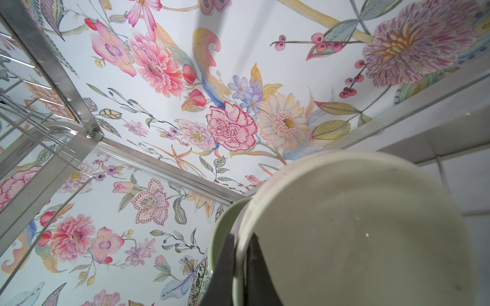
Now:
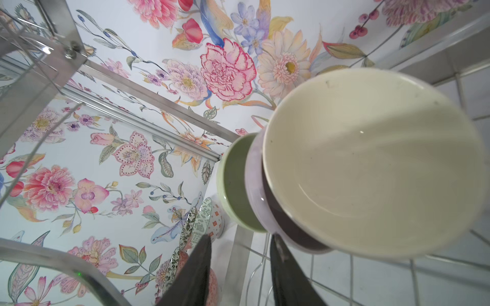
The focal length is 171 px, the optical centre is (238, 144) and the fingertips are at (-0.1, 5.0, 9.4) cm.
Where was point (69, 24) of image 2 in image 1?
[90, 114]
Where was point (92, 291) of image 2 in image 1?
out of view
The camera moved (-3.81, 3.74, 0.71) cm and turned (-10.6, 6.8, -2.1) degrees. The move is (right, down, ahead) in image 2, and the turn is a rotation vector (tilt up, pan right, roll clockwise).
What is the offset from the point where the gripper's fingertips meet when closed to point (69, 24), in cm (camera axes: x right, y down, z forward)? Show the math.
In image 1: (90, 114)
Lens distortion: small, but non-square pixels can throw off triangulation
Depth by eye ~ 18.1 cm
Right of the camera ~ -17.9 cm
Down from the camera ~ -11.9 cm
From the fingertips = (right, down, depth) - fingertips = (-17.9, -11.9, 18.1) - (-0.1, 5.0, 9.4) = (-17.8, -16.9, 8.7) cm
If I closed now, would that point be between the fingertips? no
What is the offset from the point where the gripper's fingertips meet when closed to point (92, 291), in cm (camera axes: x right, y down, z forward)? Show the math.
In image 1: out of view, so can't triangulate
Depth by eye ~ 16.9 cm
Right of the camera ~ -14.4 cm
Down from the camera ~ 13.7 cm
From the fingertips = (right, down, depth) - fingertips = (-14.4, 13.7, 16.9) - (-0.1, 5.0, 9.4) = (-14.3, 8.7, 7.5) cm
If I closed now, would that point be between the fingertips? no
